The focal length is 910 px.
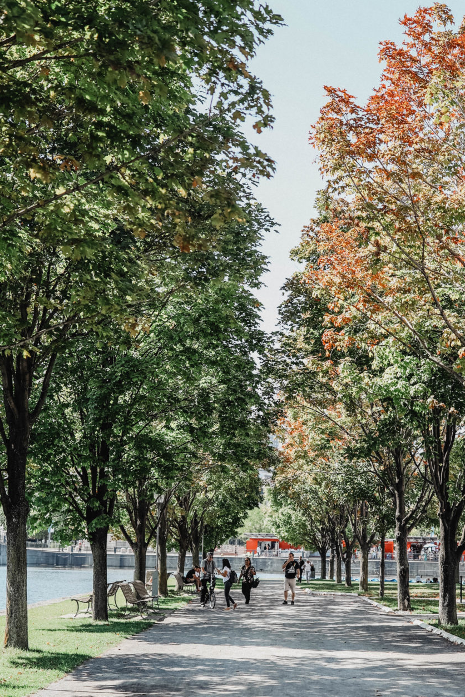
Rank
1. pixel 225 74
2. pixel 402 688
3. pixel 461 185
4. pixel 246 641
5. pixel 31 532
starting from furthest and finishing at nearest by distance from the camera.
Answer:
pixel 31 532 → pixel 246 641 → pixel 461 185 → pixel 402 688 → pixel 225 74

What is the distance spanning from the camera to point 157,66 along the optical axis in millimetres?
8228

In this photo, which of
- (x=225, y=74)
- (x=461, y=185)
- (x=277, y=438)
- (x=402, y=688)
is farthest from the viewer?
(x=277, y=438)

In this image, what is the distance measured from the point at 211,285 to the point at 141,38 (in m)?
7.15

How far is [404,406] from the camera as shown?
19.4 metres

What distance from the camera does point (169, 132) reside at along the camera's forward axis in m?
11.5

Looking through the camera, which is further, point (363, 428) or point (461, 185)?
point (363, 428)

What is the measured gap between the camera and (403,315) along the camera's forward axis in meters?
17.6

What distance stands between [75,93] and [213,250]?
7.39m

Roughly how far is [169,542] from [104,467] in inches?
1795

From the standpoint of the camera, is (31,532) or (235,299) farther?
(31,532)

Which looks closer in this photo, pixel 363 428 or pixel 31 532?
pixel 31 532

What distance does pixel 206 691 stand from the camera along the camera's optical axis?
11869 mm

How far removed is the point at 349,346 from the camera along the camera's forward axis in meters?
20.8

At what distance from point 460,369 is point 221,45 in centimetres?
953

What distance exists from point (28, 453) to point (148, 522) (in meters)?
20.3

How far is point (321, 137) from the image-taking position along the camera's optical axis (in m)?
15.8

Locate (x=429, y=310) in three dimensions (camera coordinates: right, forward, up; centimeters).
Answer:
(379, 1747, 72)

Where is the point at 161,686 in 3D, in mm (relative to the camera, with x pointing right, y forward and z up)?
(-984, 12337, -4638)

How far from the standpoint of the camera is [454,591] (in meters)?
22.8

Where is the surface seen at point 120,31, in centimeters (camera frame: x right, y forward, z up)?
(-90, 763, 256)

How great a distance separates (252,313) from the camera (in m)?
23.2

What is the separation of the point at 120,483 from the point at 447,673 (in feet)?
35.8
